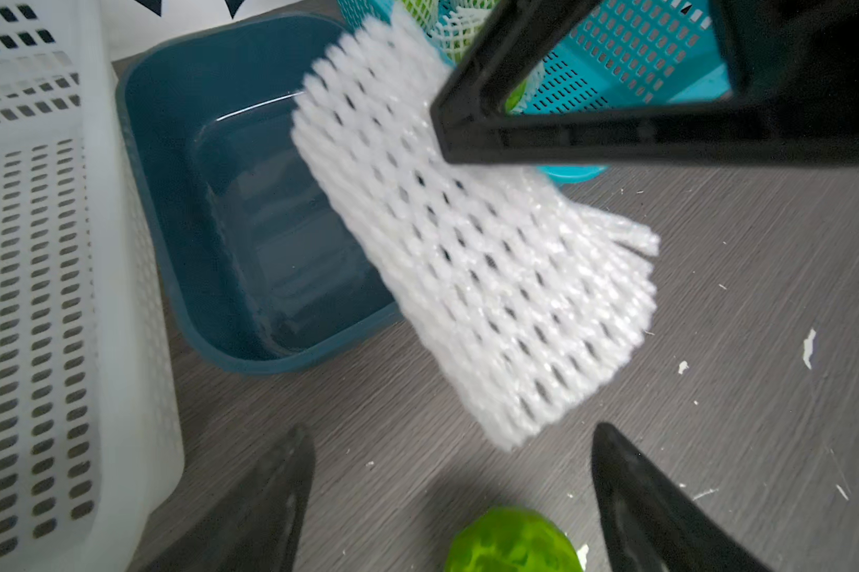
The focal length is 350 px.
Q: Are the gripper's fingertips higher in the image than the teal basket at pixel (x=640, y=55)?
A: no
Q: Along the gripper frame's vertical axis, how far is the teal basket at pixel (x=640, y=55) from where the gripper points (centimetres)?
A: 9.0 cm up
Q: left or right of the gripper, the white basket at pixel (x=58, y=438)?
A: left
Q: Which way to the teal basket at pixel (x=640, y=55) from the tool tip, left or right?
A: right
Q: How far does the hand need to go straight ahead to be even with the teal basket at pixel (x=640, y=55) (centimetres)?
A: about 32.1 cm
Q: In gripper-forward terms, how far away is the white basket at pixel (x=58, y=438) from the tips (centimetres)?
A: about 6.5 cm
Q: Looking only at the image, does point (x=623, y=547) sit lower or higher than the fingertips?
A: lower
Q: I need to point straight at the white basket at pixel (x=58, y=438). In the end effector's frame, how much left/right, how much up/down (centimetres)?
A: 21.3 cm left / 8.7 cm down
